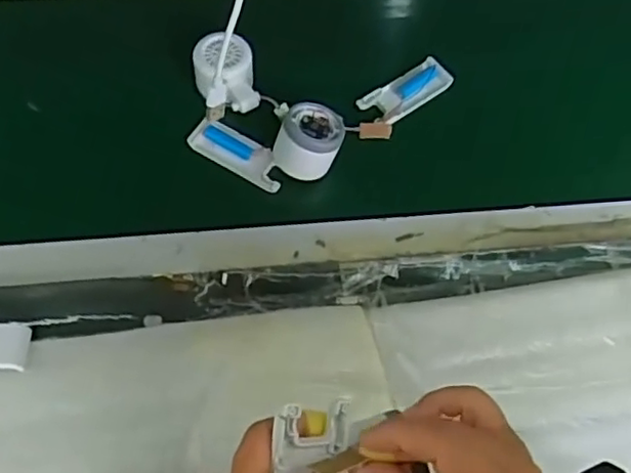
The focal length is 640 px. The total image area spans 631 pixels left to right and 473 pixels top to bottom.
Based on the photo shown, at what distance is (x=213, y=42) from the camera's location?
633 mm

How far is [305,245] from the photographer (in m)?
0.607

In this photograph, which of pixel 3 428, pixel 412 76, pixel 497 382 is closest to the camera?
pixel 3 428

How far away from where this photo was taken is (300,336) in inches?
22.28

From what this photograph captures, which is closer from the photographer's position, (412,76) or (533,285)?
(533,285)

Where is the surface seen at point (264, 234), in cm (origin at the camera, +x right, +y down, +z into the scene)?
(-4.8, -0.1, 60.7)

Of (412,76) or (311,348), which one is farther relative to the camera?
(412,76)

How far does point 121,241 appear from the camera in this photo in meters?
0.597

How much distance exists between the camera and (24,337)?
0.541 metres

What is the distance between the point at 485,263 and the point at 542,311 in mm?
67

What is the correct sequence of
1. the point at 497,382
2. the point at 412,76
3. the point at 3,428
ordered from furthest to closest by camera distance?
the point at 412,76 > the point at 497,382 > the point at 3,428

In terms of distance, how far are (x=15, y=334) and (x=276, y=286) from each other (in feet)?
0.738

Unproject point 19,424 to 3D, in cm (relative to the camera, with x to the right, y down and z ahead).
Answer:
(-23.8, 15.1, 51.5)

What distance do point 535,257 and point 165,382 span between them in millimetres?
356

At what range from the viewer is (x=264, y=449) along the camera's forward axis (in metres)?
0.317

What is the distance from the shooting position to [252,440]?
32.0cm

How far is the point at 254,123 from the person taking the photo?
64.2cm

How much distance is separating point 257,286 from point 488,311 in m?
0.210

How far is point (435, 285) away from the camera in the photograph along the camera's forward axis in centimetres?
59.5

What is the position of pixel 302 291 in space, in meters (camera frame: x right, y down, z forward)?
(-0.012, 0.050, 0.587)

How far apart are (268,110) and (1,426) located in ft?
1.214

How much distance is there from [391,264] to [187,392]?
0.217 meters

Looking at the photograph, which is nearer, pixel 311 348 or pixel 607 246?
pixel 311 348
